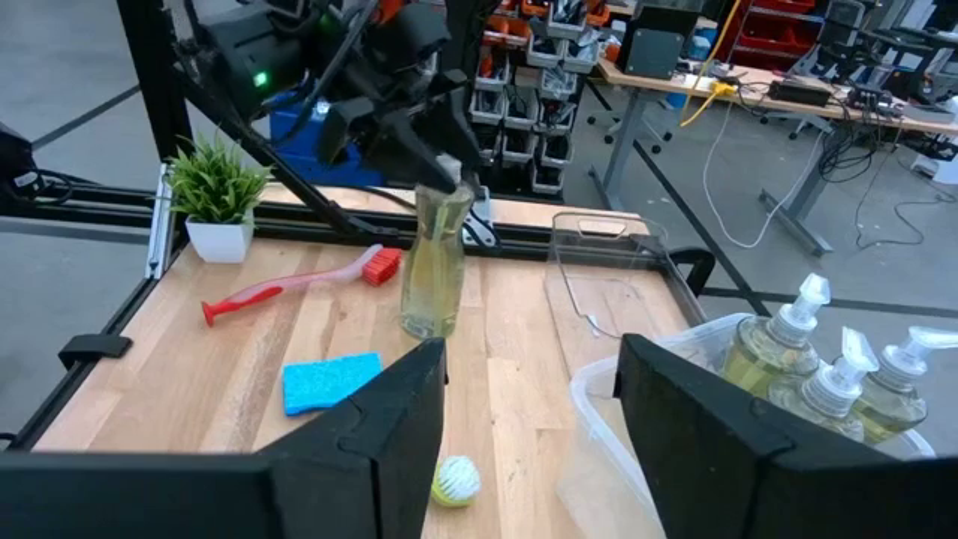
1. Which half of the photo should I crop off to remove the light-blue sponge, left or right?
Left.
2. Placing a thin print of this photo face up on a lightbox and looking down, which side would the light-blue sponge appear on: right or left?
Left.
